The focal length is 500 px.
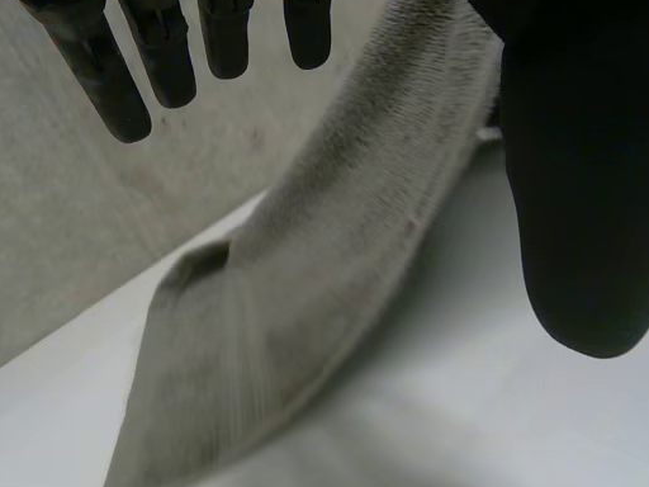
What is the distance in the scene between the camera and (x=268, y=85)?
739mm

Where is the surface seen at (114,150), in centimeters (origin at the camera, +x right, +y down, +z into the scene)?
(-26.0, -11.5, 61.7)

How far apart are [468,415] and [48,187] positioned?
54.4 cm

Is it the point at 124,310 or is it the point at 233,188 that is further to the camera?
the point at 233,188

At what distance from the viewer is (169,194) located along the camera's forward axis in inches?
25.90

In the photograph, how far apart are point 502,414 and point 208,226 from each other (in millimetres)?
546

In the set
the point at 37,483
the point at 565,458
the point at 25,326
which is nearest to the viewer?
the point at 565,458

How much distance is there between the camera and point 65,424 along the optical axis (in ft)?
1.157

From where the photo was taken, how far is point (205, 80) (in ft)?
2.229

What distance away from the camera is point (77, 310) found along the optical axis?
59.5cm

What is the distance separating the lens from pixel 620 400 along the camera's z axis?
194 millimetres

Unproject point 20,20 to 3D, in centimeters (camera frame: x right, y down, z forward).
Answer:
(-33.8, -24.8, 55.4)

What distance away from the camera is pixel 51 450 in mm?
327

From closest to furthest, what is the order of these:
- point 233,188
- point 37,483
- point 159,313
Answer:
point 37,483 < point 159,313 < point 233,188

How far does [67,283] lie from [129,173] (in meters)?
0.154

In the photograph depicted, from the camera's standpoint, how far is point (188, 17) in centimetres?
66.3

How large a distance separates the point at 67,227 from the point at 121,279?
0.290ft

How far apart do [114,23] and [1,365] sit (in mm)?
424

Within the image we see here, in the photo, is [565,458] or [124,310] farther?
[124,310]

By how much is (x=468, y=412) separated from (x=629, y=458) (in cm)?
6.2

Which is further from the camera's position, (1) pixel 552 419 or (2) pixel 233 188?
(2) pixel 233 188

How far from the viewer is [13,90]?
551 mm

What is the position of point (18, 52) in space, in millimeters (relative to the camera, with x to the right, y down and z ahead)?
(-342, -213, 554)
